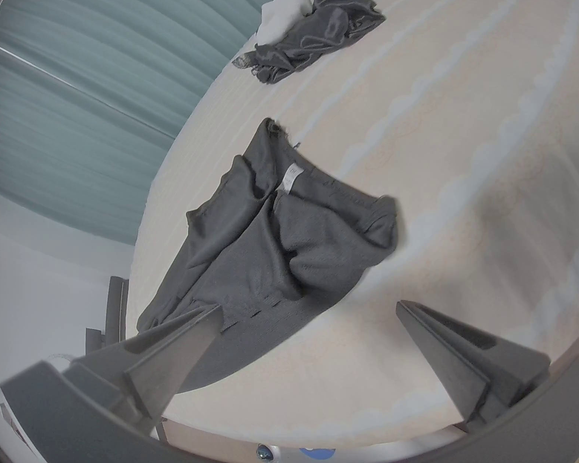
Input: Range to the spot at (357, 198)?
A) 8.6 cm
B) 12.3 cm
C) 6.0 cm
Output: B
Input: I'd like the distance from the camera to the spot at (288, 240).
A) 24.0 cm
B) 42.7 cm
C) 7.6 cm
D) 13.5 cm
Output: D
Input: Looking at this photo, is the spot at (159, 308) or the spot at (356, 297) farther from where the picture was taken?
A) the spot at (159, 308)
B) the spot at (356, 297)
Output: A
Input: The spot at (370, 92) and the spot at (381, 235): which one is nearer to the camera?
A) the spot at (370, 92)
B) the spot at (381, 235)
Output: B
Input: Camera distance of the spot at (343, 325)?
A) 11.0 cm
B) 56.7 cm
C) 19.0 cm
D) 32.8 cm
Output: A
